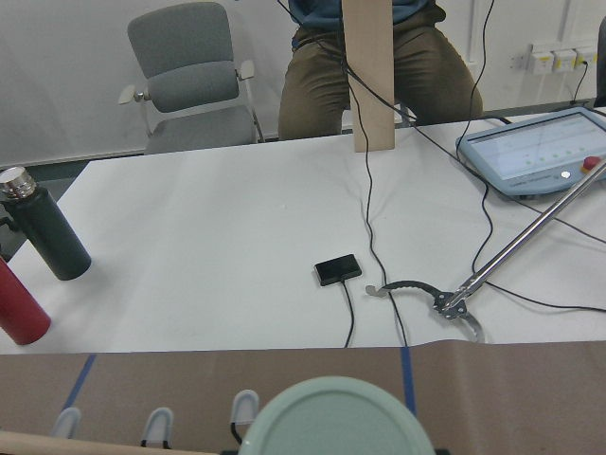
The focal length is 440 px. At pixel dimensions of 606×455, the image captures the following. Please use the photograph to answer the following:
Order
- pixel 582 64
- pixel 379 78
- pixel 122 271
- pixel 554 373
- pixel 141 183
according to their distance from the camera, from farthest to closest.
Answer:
1. pixel 582 64
2. pixel 141 183
3. pixel 379 78
4. pixel 122 271
5. pixel 554 373

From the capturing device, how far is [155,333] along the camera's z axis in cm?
72.8

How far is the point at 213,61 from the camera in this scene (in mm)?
2035

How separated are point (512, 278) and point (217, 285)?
496mm

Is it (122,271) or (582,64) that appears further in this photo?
(582,64)

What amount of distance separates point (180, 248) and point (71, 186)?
0.46 meters

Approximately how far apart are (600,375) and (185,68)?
78.53 inches

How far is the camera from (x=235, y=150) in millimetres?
1145

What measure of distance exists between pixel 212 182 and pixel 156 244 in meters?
0.22

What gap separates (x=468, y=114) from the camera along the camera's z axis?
3.759 feet

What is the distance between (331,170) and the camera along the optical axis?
3.313 feet

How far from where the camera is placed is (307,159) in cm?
106.1

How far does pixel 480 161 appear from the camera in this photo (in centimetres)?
89.3

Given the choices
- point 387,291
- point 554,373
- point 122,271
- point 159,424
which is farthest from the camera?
point 122,271

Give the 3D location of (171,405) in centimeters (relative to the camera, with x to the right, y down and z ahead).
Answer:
(-15.2, 20.4, 50.9)

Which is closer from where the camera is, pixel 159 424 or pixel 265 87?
pixel 159 424

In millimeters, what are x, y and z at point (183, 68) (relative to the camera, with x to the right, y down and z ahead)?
(-552, -739, 2023)

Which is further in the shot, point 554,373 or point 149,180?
point 149,180

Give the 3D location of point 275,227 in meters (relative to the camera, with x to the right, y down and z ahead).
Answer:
(-0.057, -0.005, 0.889)

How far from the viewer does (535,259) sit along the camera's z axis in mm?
724

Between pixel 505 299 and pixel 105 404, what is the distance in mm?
576

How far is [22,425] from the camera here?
0.52 metres

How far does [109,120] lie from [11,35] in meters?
0.59
